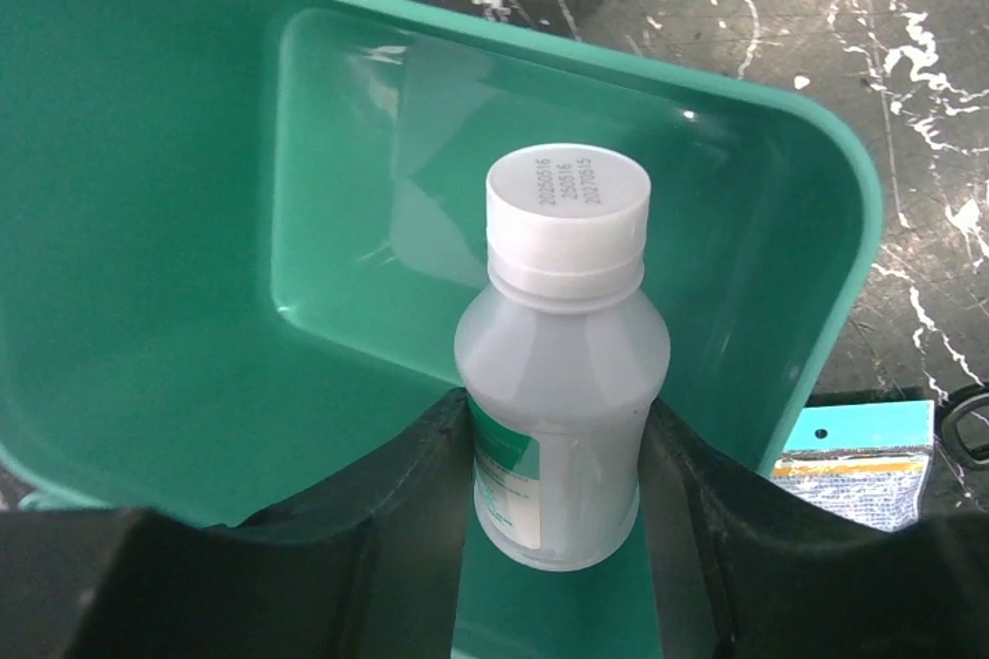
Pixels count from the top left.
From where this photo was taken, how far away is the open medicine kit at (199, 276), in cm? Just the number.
24.2

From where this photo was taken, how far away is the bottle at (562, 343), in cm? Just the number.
10.6

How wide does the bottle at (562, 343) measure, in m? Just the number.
0.042

